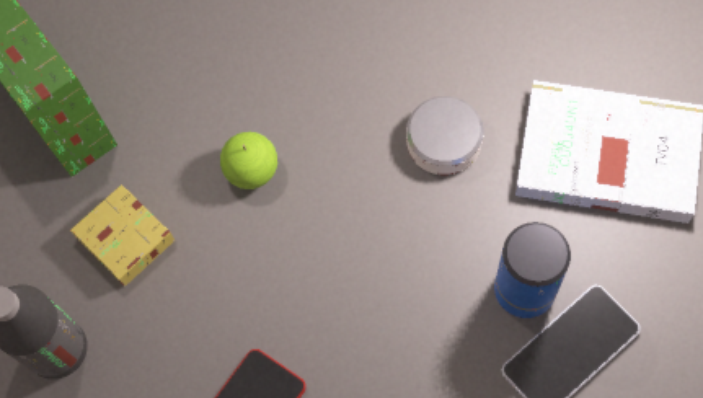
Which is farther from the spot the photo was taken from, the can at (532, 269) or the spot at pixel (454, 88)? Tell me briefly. That's the spot at pixel (454, 88).
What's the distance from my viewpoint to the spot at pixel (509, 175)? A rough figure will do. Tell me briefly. Its depth is about 1.2 m.
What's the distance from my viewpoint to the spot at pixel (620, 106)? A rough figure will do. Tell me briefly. Approximately 1.2 m.
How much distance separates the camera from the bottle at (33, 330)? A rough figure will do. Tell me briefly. 1.0 m from the camera.
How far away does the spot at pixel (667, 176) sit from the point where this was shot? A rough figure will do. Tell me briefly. Somewhere near 1.2 m.
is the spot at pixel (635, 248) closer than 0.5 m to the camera no
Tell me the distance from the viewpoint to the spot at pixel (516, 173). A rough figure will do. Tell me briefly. Its depth is about 1.2 m.
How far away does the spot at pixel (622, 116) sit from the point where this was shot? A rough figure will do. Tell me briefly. Depth: 1.2 m.
